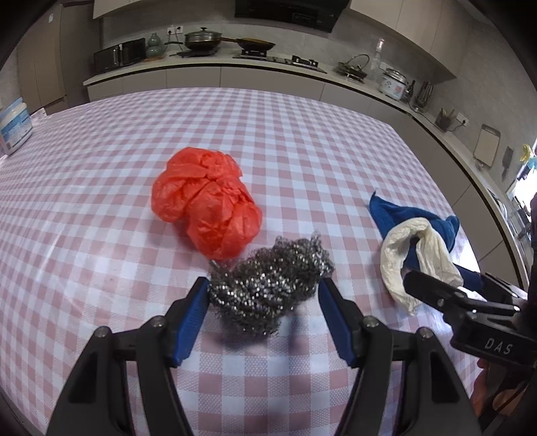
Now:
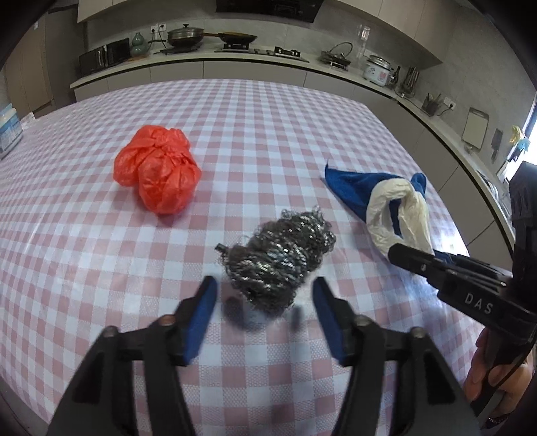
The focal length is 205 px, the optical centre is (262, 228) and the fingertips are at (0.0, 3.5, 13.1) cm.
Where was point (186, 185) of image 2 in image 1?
[251, 231]
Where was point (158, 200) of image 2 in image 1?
[216, 246]
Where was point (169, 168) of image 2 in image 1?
[229, 209]
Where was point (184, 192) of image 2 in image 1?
[248, 239]
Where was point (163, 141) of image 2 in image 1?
[217, 172]
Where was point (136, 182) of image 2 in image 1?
[184, 220]
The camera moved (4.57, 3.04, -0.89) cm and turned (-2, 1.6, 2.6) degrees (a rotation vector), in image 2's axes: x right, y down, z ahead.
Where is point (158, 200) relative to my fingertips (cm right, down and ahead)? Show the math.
In image 1: (216, 246)
Lens distortion: too large to triangulate
Depth by eye ≈ 14.2 cm
Right of the camera ≈ -7.9 cm
Down from the camera ≈ -2.1 cm
Offset = (right, down, depth) - fingertips = (-7.9, -2.1, 14.2) - (0.0, 3.5, 13.1) = (-7.9, -5.6, 1.1) cm
Would the fingertips close on that exact spot? no
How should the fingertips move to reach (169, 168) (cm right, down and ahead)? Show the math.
In image 1: (229, 209)
Lens distortion: too large to triangulate
Depth by eye ≈ 14.3 cm
Right of the camera ≈ -7.2 cm
Down from the camera ≈ -4.7 cm
Offset = (right, down, depth) - fingertips = (-7.2, -4.7, 14.3) - (0.0, 3.5, 13.1) = (-7.2, -8.2, 1.2) cm
Would the fingertips close on that exact spot? no
